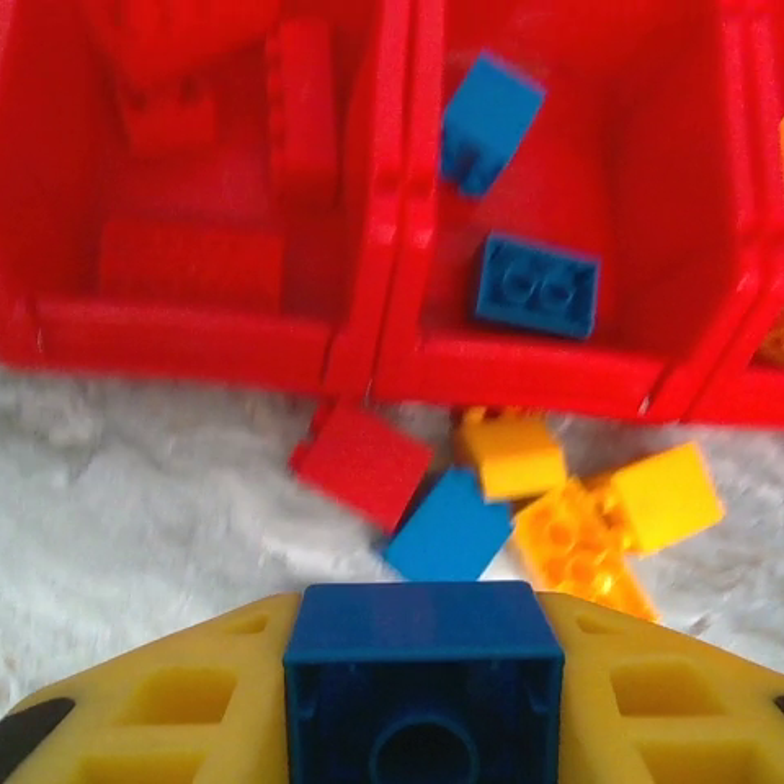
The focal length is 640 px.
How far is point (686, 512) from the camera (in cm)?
24.1
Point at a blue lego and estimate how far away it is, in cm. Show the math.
Pixel: (422, 681)
Edges: (286, 682), (561, 682)
Size in the image = 561 - 286 = 275 px
Actual size ≈ 2.9 cm
Depth = focal length * actual size / size in the image = 640 * 2.9 / 275 = 6.7 cm
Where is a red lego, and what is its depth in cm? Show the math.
Pixel: (356, 458)
Edges: (310, 435), (414, 494)
Size in the image = sqrt((414 - 310)^2 + (494 - 435)^2) = 120 px
Actual size ≈ 4.1 cm
Depth = focal length * actual size / size in the image = 640 * 4.1 / 120 = 21.9 cm
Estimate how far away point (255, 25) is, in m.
0.236
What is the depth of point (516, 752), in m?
0.073
